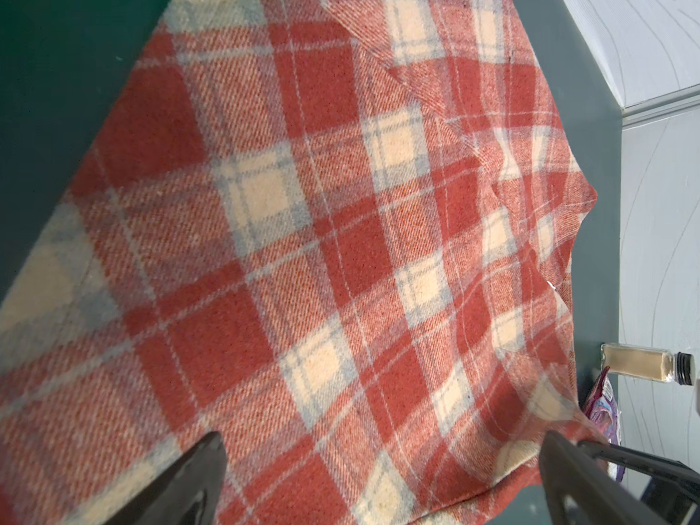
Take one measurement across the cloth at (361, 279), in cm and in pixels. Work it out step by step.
Physical size ~ 43.5 cm
Edges: (15, 280), (569, 279)
Size in pixels = sqrt((569 - 15)**2 + (280 - 279)**2) = 554 px
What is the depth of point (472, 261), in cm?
26.3
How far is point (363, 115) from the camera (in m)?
0.192
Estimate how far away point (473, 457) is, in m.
0.254
